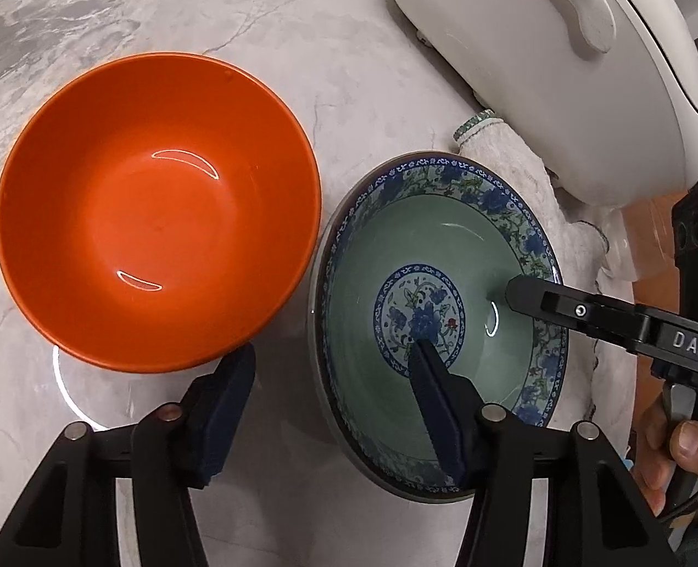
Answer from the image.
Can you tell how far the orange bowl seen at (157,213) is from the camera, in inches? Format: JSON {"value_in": 4.7}
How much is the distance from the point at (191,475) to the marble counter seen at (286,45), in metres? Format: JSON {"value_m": 0.221}
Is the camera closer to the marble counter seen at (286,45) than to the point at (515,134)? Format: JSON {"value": true}
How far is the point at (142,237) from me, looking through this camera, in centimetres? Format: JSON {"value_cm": 11.6}
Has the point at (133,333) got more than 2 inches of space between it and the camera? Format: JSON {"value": true}
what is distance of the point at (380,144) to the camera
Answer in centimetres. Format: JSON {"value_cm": 18.7}
